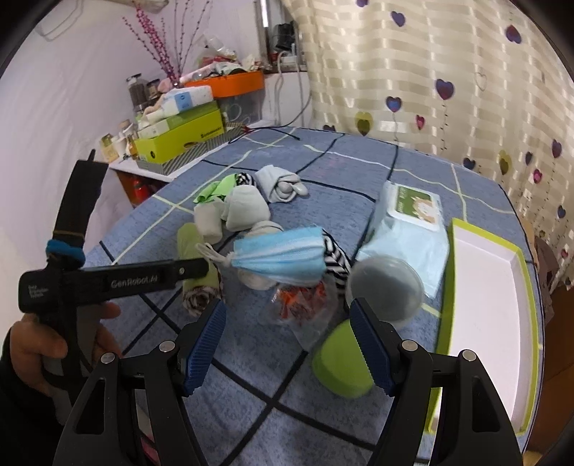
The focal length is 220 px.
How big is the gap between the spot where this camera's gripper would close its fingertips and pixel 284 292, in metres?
0.084

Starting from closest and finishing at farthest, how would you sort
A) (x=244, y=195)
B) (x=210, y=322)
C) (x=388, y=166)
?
(x=210, y=322), (x=244, y=195), (x=388, y=166)

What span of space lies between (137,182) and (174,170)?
1.856 ft

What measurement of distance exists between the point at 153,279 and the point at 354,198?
313mm

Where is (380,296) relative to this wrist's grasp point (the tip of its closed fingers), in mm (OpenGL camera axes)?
(75, -7, -36)

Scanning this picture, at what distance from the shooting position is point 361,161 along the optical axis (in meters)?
0.449

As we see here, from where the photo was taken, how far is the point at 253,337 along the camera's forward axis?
205mm

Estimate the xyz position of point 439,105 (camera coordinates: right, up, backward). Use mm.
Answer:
(447, 404, -430)

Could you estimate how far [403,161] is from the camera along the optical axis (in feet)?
1.465

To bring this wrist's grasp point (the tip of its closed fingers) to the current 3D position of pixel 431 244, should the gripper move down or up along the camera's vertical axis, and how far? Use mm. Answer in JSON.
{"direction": "up", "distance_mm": 36}

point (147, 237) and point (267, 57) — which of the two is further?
point (267, 57)

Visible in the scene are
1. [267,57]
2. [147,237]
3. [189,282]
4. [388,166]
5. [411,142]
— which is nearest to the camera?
[189,282]

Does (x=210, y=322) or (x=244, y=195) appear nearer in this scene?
(x=210, y=322)

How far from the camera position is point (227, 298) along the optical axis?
23.9cm

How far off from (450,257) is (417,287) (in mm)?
115

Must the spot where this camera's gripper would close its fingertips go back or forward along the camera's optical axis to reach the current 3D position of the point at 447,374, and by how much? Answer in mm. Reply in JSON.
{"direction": "back", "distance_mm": 74}

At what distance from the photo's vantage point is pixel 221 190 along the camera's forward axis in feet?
1.168

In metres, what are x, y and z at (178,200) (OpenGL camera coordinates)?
(-0.214, 0.086, -0.397)

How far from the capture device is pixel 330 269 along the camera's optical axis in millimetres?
217

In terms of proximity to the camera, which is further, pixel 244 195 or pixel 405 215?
pixel 244 195

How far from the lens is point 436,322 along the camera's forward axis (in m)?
0.190

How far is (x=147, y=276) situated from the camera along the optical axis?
0.412 ft

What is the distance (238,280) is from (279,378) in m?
0.124

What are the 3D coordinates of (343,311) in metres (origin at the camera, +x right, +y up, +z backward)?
(0.053, -0.063, -0.193)

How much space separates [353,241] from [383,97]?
0.468 metres

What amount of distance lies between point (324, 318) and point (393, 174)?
361 millimetres

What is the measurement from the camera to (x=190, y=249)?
9.05 inches
